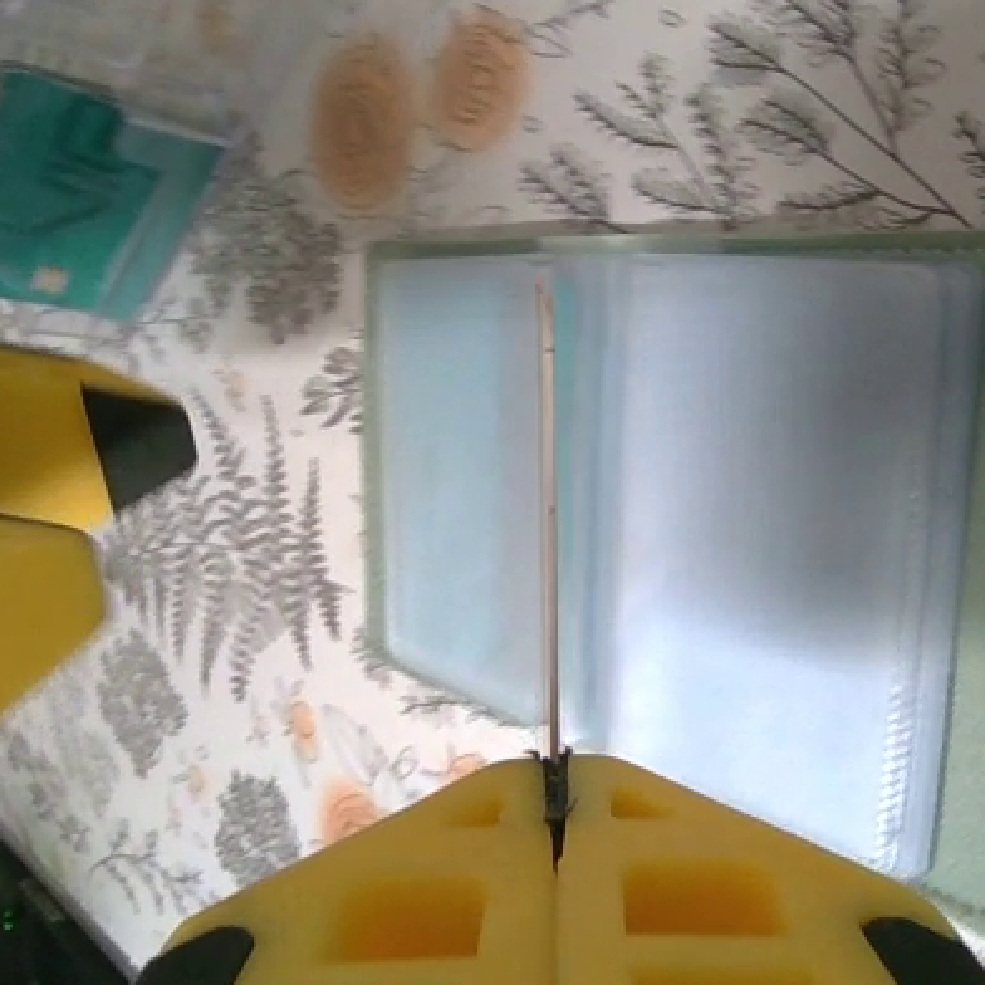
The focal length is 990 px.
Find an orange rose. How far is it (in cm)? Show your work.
Location: (365, 119)
Endpoints: (363, 41), (363, 209)
Apparent span = 209 - 41 = 168 px
Actual span ≈ 4.0 cm
Depth = focal length × actual span / apparent span = 990 × 4.0 / 168 = 23.6 cm
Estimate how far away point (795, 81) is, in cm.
15.9
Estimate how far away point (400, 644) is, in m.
0.235
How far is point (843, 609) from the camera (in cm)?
15.7
